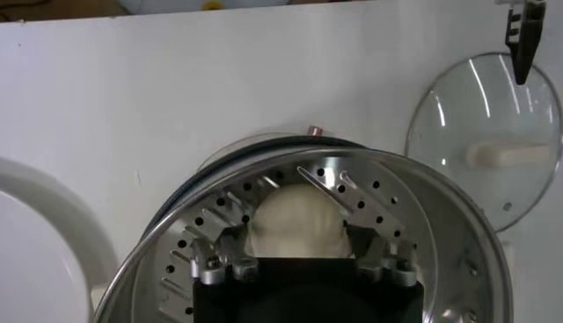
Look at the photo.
How far is the surface at (x=139, y=247) from the surface at (x=391, y=151)?
[a] 64.9 cm
[b] 35.0 cm
-> [b] 35.0 cm
Between the surface at (x=385, y=16) and the surface at (x=90, y=135), which is further from where the shot was taken?
[a] the surface at (x=385, y=16)
[b] the surface at (x=90, y=135)
-> [a] the surface at (x=385, y=16)
what is distance of the surface at (x=139, y=247) to the camera
[a] 4.5 cm
[b] 18.4 cm
[c] 9.1 cm
-> [b] 18.4 cm
Which is nearer in depth, the surface at (x=391, y=151) or the surface at (x=201, y=228)?
[a] the surface at (x=201, y=228)
[b] the surface at (x=391, y=151)
-> [a] the surface at (x=201, y=228)
